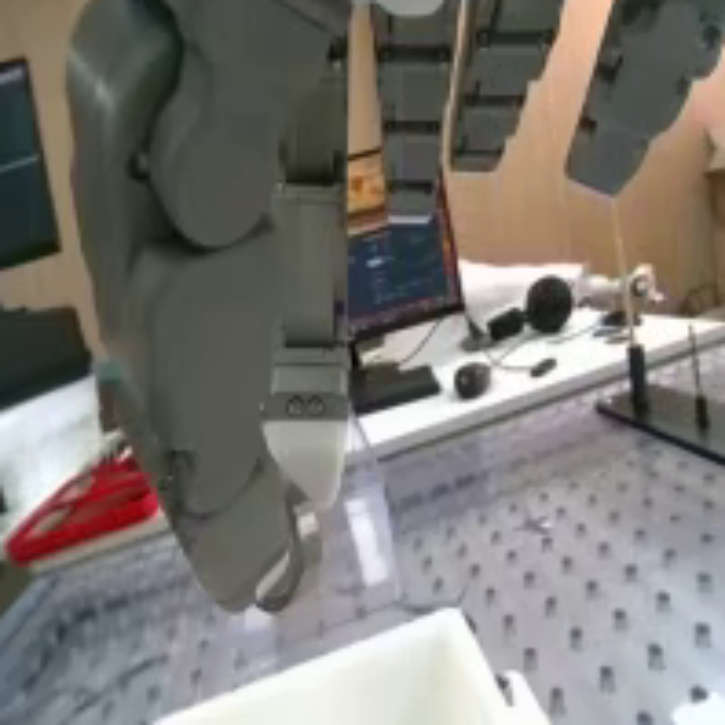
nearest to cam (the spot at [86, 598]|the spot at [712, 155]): The spot at [86, 598]
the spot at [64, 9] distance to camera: 2.4 meters
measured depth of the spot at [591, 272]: 2.8 meters
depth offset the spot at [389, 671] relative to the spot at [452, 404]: -0.7 meters
